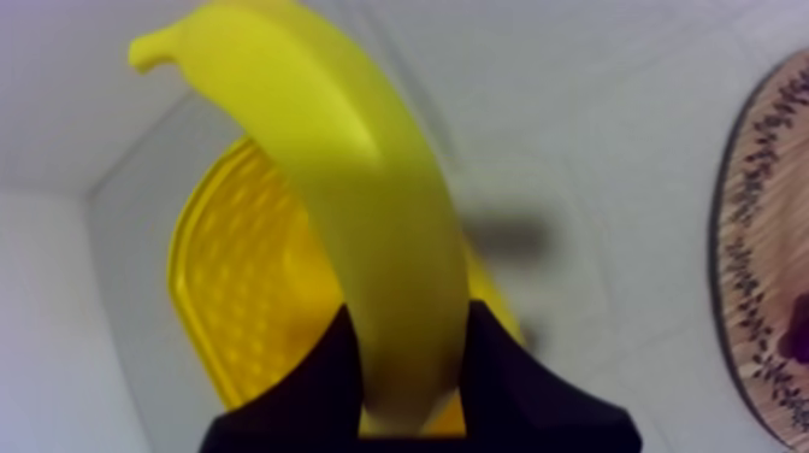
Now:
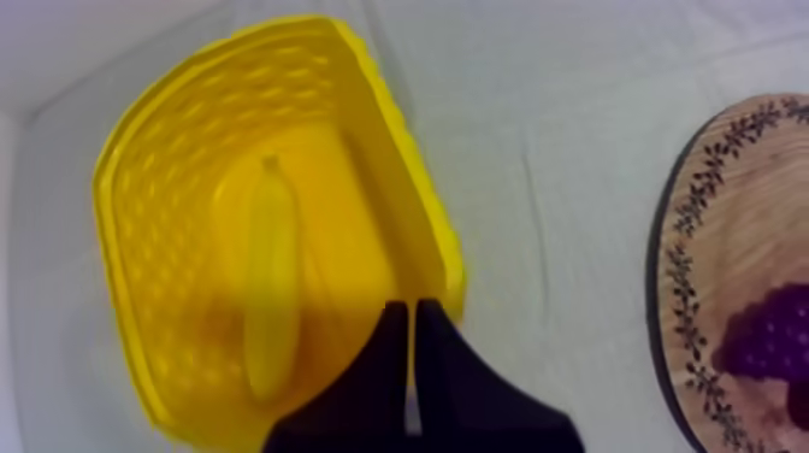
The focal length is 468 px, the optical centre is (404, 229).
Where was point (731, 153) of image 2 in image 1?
[783, 124]
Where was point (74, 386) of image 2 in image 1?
[195, 435]
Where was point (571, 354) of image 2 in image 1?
[640, 357]
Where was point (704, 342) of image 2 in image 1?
[770, 332]
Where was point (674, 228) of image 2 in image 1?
[731, 221]
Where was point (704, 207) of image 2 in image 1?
[761, 191]
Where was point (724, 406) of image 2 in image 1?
[792, 391]
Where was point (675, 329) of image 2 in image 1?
[740, 324]
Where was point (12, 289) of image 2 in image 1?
[119, 356]
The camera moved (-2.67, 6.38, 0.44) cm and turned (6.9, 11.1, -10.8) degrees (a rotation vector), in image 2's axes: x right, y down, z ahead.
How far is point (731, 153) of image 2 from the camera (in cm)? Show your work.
In image 1: (783, 124)
Lens distortion: too large to triangulate
Estimated depth ≈ 28.9 cm
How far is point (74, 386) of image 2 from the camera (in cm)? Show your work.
In image 1: (195, 435)
Lens distortion: too large to triangulate
Estimated depth ≈ 33.4 cm
